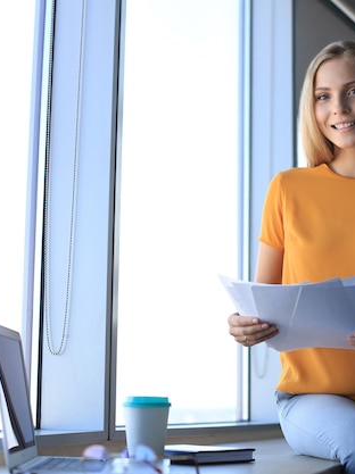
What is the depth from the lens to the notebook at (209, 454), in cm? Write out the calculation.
Opposite edges: (164, 454), (253, 456)
Actual size across the view ≈ 19.2 cm
Size in the image = √((253 − 164)² + (456 − 454)²) = 89 px
Focal length ≈ 820 px
Distance = focal length × actual size / size in the image = 820 × 19.2 / 89 = 176.9 cm
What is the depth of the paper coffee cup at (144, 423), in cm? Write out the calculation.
Opposite edges: (159, 396), (159, 459)
Actual size across the view ≈ 12.6 cm
Size in the image = 459 − 396 = 63 px
Distance = focal length × actual size / size in the image = 820 × 12.6 / 63 = 164.0 cm
